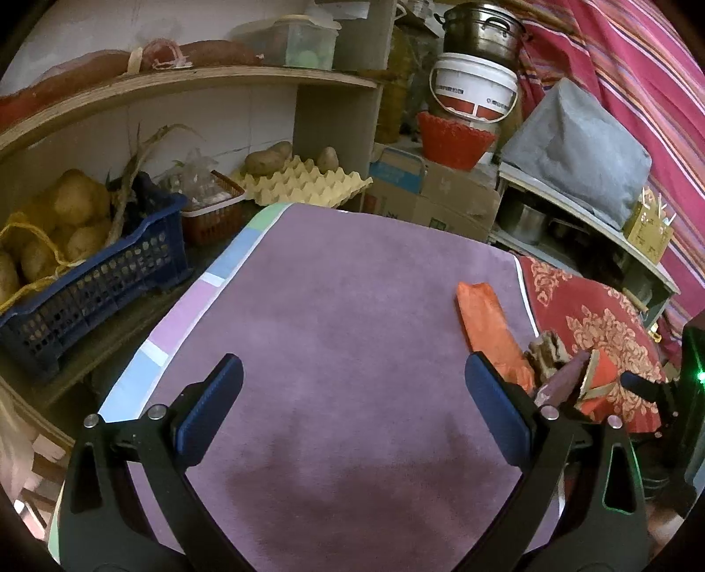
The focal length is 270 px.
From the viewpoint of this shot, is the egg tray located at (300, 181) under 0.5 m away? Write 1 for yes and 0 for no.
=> 0
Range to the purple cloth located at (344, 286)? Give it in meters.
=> About 0.273 m.
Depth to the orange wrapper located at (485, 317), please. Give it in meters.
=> Maybe 0.249 m.
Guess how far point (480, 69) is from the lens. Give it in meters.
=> About 0.580 m from the camera.
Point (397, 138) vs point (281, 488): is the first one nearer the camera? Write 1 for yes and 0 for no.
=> 0
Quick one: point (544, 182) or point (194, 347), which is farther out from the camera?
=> point (544, 182)
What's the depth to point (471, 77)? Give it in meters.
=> Maybe 0.614 m.
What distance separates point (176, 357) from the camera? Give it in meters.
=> Maybe 0.183 m.
